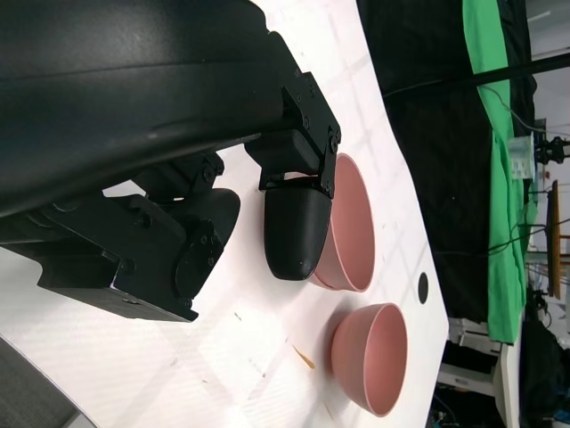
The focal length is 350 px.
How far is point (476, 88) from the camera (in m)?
0.78
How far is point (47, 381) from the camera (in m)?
0.18
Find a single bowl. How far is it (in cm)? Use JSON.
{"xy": [374, 358], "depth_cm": 43.7}
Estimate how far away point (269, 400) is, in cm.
31.2
